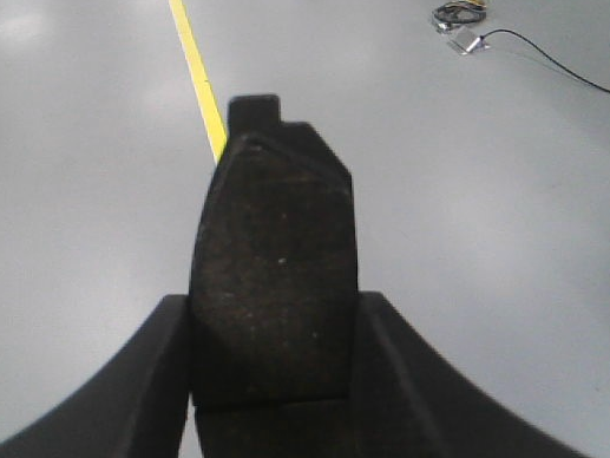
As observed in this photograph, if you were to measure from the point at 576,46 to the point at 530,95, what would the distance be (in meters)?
0.346

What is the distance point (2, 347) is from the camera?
4.257 ft

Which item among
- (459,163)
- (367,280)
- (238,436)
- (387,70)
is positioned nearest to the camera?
(238,436)

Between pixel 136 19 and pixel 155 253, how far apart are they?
1377mm

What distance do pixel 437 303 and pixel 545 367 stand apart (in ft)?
0.781

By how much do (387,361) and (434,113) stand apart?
176.4 centimetres

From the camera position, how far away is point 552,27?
2.075m

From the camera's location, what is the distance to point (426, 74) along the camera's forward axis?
1.932 m

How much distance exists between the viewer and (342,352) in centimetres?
12.6

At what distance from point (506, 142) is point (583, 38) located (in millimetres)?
662

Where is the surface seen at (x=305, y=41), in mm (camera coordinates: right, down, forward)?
(1, -702, 2146)

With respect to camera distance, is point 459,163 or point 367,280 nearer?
point 367,280

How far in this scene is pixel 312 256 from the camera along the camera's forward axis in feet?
0.396

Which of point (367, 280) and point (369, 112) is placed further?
point (369, 112)

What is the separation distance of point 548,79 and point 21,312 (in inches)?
65.17

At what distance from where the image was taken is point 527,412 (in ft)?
3.693

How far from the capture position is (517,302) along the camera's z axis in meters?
1.293

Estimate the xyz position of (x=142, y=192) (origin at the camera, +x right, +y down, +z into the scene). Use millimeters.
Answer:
(-459, -101, 1617)

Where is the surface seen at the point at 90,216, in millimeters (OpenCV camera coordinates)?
(-587, -33, 1568)

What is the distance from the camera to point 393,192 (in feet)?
5.094

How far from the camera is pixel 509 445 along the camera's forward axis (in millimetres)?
77

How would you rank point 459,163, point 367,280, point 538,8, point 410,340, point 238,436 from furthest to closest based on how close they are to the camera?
point 538,8
point 459,163
point 367,280
point 238,436
point 410,340
